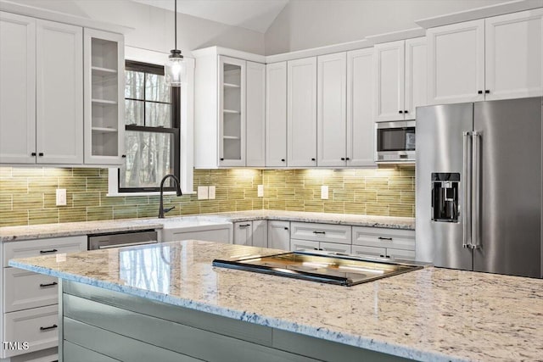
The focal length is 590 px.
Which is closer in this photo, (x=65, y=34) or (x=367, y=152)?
(x=65, y=34)

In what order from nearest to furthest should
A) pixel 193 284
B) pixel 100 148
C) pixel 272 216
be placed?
pixel 193 284, pixel 100 148, pixel 272 216

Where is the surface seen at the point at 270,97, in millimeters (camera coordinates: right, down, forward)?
(-12, -812, 5773)

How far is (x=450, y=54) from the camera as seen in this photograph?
14.0ft

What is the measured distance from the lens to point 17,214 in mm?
4336

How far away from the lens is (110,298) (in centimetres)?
230

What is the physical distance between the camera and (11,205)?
430 centimetres

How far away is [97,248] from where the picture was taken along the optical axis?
4.14m

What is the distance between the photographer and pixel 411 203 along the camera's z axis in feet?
17.2

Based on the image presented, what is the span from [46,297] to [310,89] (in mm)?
2932

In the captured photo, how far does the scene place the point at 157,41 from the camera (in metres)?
5.28

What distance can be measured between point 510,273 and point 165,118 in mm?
3229

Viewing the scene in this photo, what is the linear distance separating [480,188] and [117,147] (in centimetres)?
269

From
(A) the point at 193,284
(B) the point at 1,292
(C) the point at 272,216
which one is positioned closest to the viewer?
(A) the point at 193,284

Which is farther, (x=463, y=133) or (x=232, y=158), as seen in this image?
(x=232, y=158)

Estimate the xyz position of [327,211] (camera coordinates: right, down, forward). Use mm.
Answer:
(554, 300, 5812)

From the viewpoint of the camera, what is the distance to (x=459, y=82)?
4242 mm

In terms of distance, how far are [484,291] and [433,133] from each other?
7.80 feet

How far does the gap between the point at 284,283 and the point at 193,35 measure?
4051 millimetres

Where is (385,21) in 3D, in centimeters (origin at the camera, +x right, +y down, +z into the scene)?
(104, -145, 539)

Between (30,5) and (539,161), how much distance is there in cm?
373

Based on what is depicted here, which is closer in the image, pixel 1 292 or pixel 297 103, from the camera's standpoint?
pixel 1 292

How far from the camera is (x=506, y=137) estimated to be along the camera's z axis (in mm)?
3816
